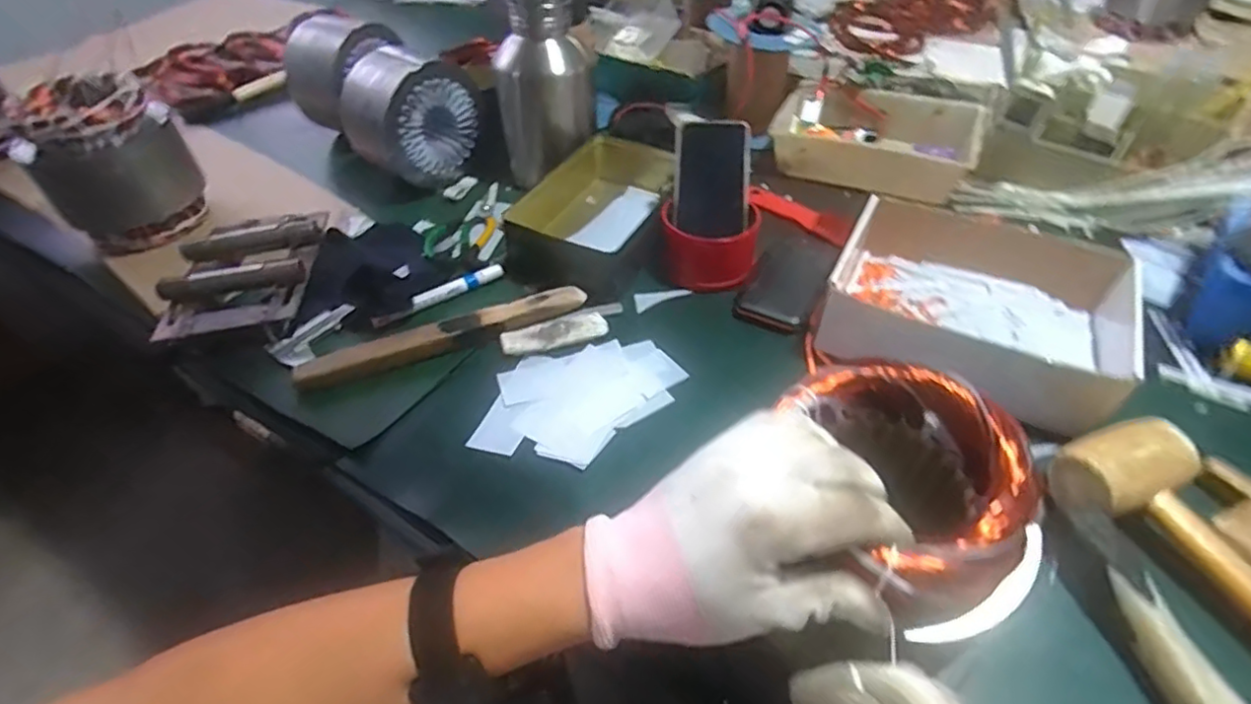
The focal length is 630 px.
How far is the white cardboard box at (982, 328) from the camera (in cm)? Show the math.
Edge pixels: (829, 274), (1144, 357)
Physical size across the line of sight: about 30.5 cm
Size in pixels = sqrt((1144 - 829)^2 + (357 - 274)^2) = 326 px
Depth = focal length * physical size / size in pixels = 630 * 30.5 / 326 = 58.9 cm
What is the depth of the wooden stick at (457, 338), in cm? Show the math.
Edge pixels: (291, 380), (587, 295)
Physical size across the line of sight: about 29.5 cm
Size in pixels = sqrt((587 - 291)^2 + (380 - 295)^2) = 308 px
Depth = focal length * physical size / size in pixels = 630 * 29.5 / 308 = 60.3 cm
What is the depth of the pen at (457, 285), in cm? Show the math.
Edge pixels: (412, 305), (503, 268)
Physical size across the line of sight: about 10.3 cm
Size in pixels = sqrt((503 - 412)^2 + (305 - 268)^2) = 98 px
Depth = focal length * physical size / size in pixels = 630 * 10.3 / 98 = 66.2 cm
